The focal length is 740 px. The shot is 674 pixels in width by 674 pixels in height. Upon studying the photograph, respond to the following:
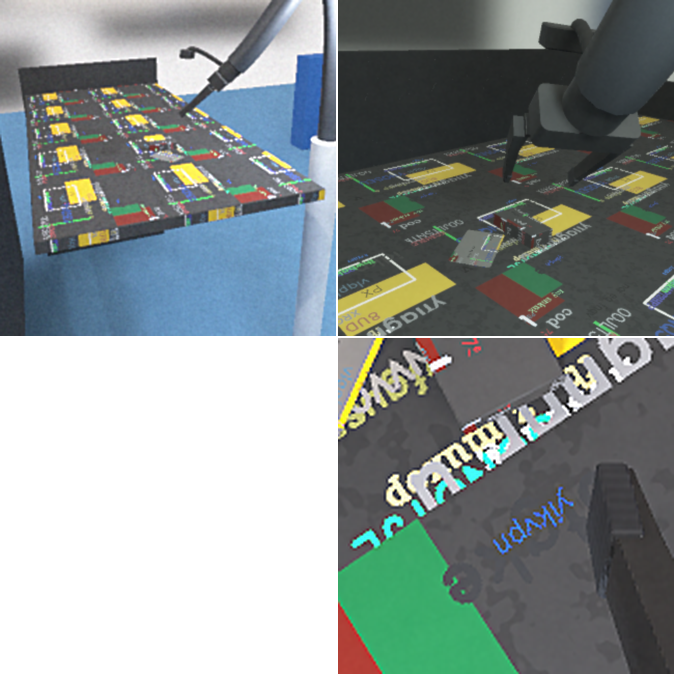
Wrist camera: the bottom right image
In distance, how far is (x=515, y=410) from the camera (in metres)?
0.256

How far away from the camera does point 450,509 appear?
25.6 cm

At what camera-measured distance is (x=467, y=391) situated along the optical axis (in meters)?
0.236

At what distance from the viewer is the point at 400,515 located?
0.842 feet
